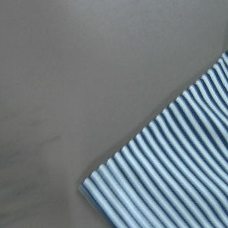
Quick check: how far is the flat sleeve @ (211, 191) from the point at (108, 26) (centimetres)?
13.0 centimetres

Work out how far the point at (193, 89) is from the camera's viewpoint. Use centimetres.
25.0 centimetres

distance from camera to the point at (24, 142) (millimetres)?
216 millimetres

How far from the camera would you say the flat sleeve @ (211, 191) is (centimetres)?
24.0 centimetres

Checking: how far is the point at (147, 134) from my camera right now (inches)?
9.3 inches

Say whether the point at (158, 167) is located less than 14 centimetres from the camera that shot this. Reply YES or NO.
NO

